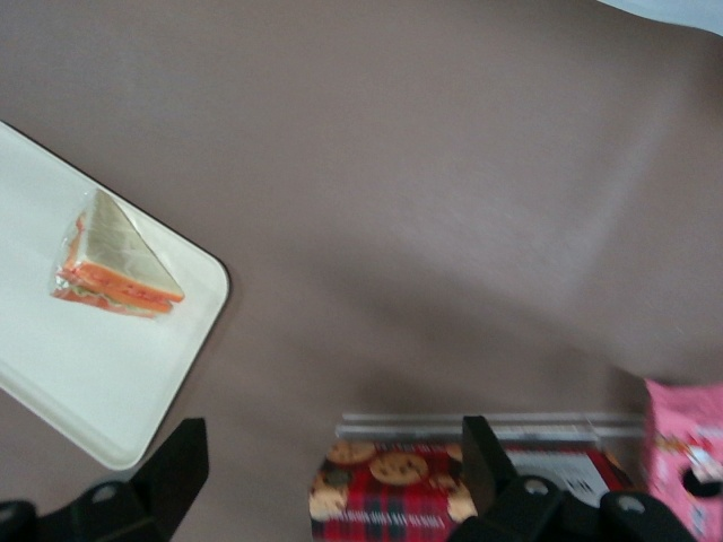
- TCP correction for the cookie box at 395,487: Right by 3 centimetres, then down by 13 centimetres.
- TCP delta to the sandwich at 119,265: Left by 22 centimetres, then up by 3 centimetres, then forward by 25 centimetres.
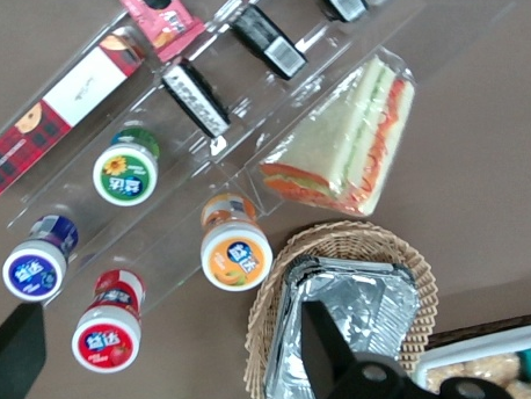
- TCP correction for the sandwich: Right by 11 centimetres, then up by 4 centimetres.
